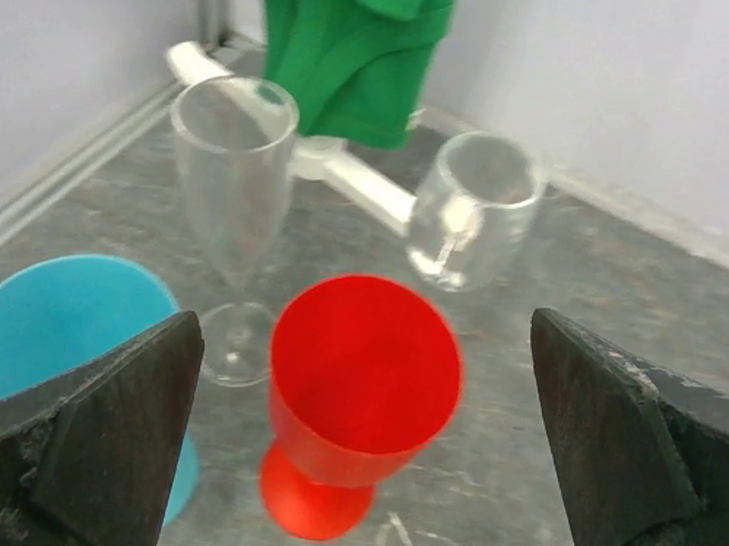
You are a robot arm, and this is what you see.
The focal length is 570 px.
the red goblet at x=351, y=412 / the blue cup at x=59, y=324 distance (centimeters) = 15.7
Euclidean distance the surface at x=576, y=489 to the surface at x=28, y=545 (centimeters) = 9.6
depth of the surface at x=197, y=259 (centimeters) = 45.2
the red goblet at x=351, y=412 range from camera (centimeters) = 32.7
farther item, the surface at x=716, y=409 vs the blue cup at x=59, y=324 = blue cup at x=59, y=324
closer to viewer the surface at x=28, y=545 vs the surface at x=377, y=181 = surface at x=28, y=545
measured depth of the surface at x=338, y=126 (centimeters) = 44.6
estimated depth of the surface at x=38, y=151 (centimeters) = 52.0
